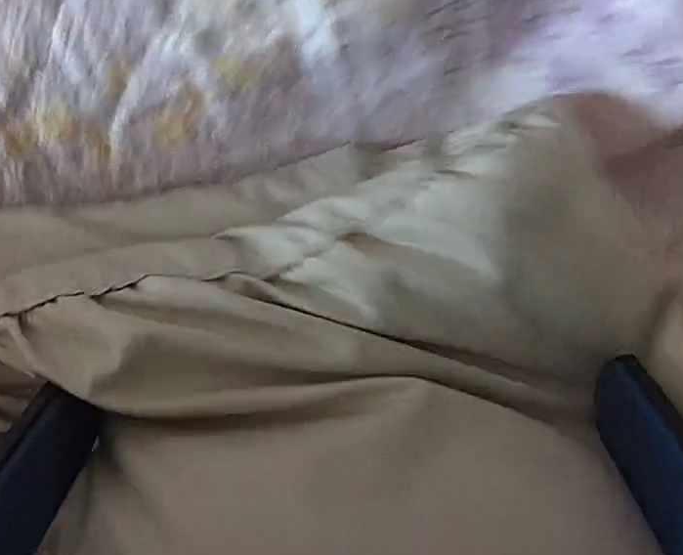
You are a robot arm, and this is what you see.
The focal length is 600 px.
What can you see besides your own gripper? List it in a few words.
Tan cloth, patterned pale purple surface, blurry skin-toned area
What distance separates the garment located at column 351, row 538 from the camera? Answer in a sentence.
Measured from the camera, the garment located at column 351, row 538 is 89 millimeters away.
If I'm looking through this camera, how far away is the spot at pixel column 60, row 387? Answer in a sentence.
Measured from the camera, the spot at pixel column 60, row 387 is 96 millimeters away.
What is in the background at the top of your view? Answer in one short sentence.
There is a blurry pale purple and white surface with yellowish patches.
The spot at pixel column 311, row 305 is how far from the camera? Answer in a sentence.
The spot at pixel column 311, row 305 has a depth from the camera of 99 millimeters.
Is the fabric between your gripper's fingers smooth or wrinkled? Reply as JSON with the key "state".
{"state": "wrinkled"}
